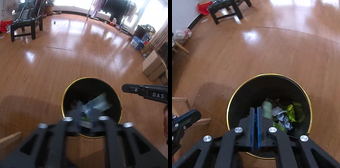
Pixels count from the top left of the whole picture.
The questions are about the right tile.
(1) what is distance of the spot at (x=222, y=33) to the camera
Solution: 0.941 m.
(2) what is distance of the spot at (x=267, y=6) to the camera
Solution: 0.923 m.
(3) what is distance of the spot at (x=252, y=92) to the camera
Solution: 0.375 m.
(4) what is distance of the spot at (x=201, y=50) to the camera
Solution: 0.952 m.
